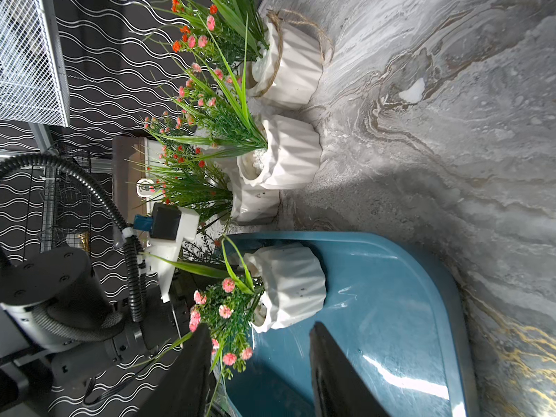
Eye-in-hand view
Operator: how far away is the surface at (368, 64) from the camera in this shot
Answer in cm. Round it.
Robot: About 25 cm.
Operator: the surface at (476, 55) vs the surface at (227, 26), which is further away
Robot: The surface at (227, 26).
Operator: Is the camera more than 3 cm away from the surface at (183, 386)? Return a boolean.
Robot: True
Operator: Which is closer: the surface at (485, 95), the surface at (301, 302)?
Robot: The surface at (485, 95).
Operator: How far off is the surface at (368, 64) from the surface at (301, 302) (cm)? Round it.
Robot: About 25 cm.
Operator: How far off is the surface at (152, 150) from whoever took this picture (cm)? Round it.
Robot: About 71 cm.
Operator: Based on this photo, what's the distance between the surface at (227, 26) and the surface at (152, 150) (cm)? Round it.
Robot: About 59 cm.
